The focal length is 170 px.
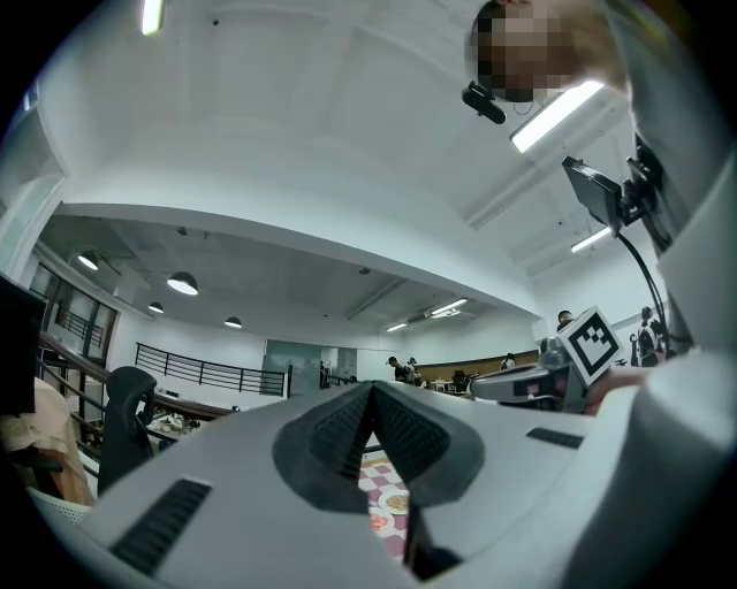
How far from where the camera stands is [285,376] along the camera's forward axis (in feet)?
17.07

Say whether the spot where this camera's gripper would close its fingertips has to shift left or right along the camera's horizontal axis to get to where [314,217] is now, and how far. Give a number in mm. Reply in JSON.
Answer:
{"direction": "left", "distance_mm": 427}

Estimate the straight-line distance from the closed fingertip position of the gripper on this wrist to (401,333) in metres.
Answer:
7.39

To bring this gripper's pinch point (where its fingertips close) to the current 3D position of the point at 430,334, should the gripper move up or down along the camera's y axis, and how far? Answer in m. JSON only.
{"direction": "down", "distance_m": 1.418}

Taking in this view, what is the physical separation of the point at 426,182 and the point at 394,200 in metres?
0.87

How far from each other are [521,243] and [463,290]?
2463 mm

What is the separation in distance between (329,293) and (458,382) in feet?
14.70

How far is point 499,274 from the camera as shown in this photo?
2467 mm

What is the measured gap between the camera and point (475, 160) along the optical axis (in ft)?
5.91

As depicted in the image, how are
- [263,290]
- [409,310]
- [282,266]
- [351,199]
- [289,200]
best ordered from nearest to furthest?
[289,200] < [351,199] < [282,266] < [263,290] < [409,310]

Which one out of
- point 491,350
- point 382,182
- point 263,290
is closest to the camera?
point 382,182

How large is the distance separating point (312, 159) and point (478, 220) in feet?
8.54

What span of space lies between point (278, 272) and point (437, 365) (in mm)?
5774

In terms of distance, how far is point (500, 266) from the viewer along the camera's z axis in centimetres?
262.4

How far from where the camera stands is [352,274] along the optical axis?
4259mm

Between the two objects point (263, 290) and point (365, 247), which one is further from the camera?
point (263, 290)

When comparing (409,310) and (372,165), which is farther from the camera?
(409,310)

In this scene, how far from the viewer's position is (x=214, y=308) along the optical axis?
187.66 inches

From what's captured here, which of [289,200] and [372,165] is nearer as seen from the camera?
[289,200]

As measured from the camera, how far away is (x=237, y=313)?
511.9 centimetres

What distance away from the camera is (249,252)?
3.31 meters

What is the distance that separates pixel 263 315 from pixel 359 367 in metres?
3.90

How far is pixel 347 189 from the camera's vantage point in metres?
1.56

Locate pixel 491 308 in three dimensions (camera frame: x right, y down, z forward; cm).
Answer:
(375.2, 42.7, 469.6)

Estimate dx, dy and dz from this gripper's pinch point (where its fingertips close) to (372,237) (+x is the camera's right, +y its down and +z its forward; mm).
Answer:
(23, -546, 1331)

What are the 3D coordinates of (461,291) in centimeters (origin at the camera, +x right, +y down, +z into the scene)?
(111.5, -4.1, 195.8)

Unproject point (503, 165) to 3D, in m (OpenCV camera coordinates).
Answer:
(1.901, -1.839, 1.735)
